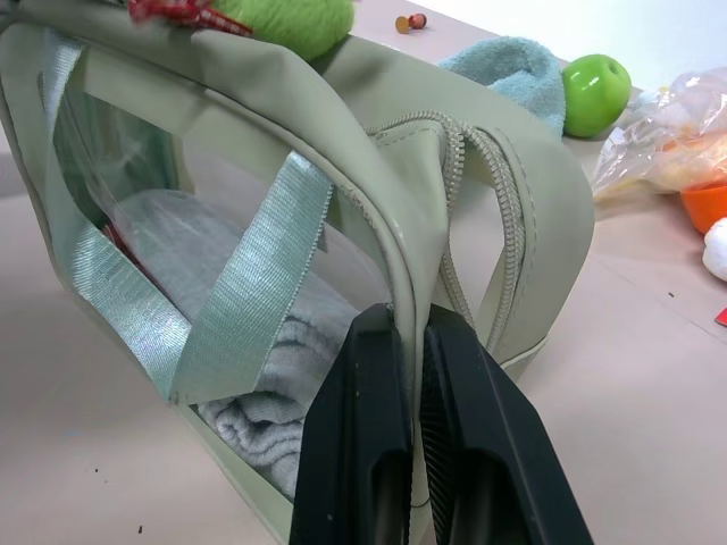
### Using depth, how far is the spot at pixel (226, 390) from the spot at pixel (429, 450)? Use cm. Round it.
8 cm

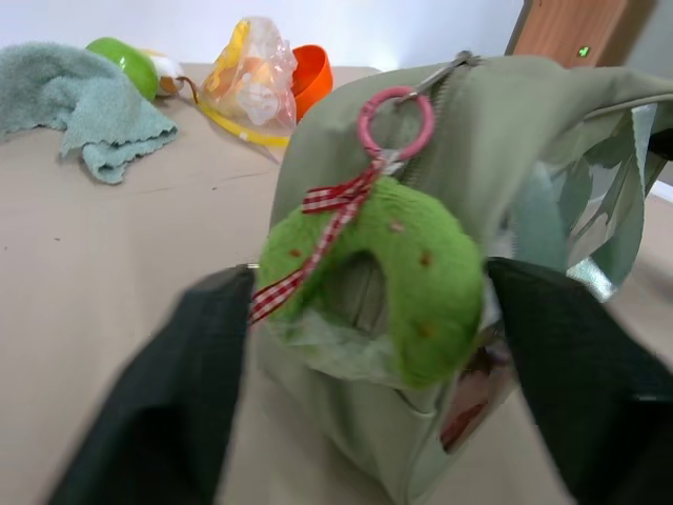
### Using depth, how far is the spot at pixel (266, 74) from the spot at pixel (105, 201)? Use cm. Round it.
20 cm

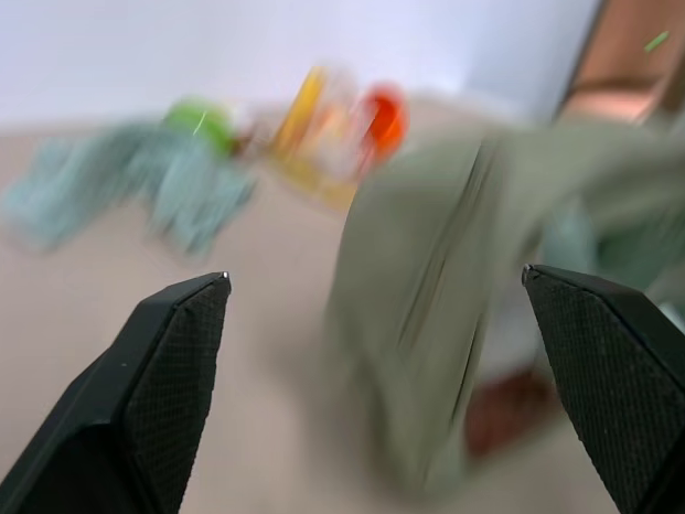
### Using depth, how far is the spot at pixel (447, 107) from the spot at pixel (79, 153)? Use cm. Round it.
58 cm

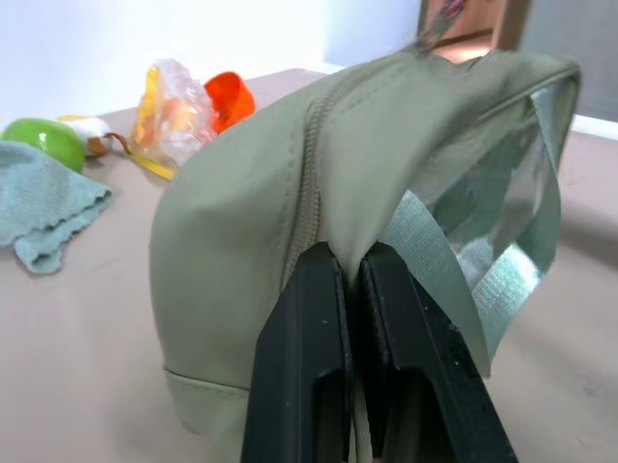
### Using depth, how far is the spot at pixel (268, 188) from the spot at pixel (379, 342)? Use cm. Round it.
5 cm

